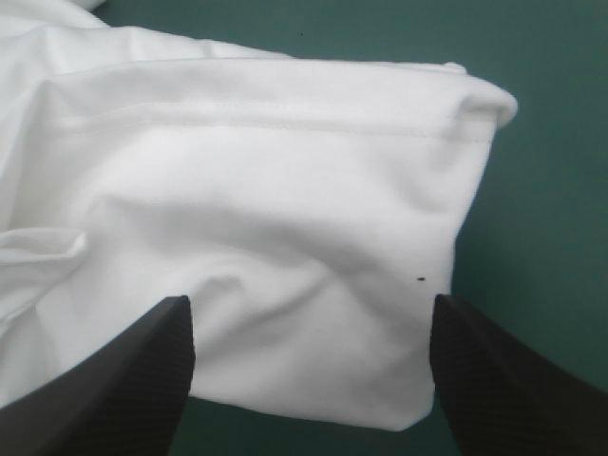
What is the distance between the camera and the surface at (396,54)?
Approx. 19.8 centimeters
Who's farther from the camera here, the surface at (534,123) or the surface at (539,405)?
The surface at (534,123)
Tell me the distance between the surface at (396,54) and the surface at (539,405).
Approx. 15.7 centimeters
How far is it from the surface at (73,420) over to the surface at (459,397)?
Approx. 7.6 centimeters
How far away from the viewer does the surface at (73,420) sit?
Approx. 6.8 centimeters
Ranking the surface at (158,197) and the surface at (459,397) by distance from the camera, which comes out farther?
The surface at (158,197)
